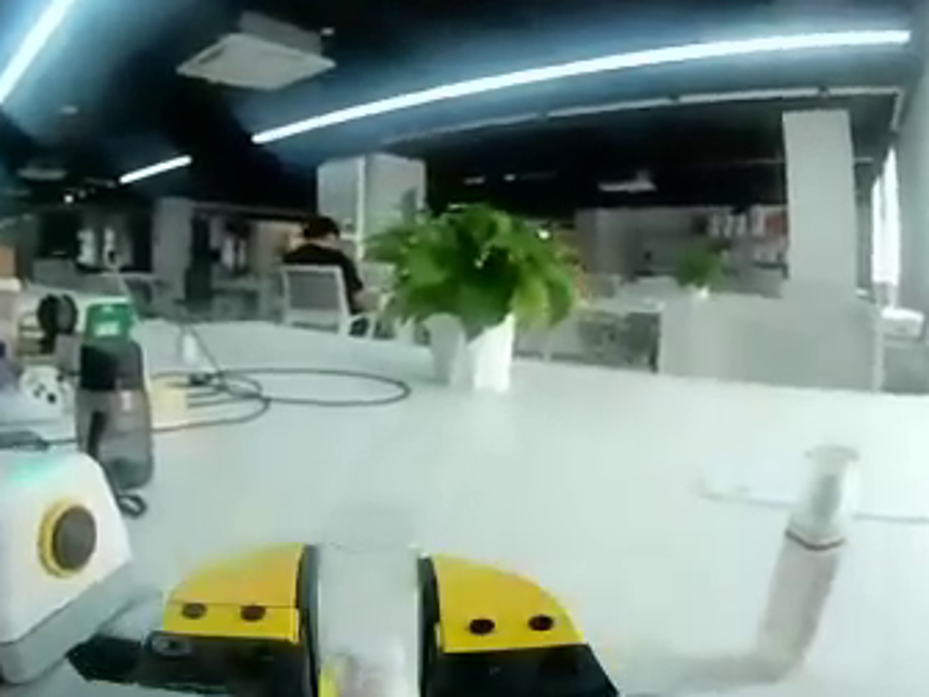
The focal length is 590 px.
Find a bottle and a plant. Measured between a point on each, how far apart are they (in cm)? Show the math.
Bottle: pixel (808, 565), depth ~ 20.0 cm
Plant: pixel (482, 266), depth ~ 91.5 cm
Offset in the image plane ~ 15.6 cm
Depth offset = 91.5 - 20.0 = 71.5 cm
Distance = sqrt(offset in the image plane**2 + depth offset**2) = sqrt(15.6**2 + 71.5**2) = 73.2 cm
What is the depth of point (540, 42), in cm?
355.8
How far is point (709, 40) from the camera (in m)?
3.16
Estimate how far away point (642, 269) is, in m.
4.84
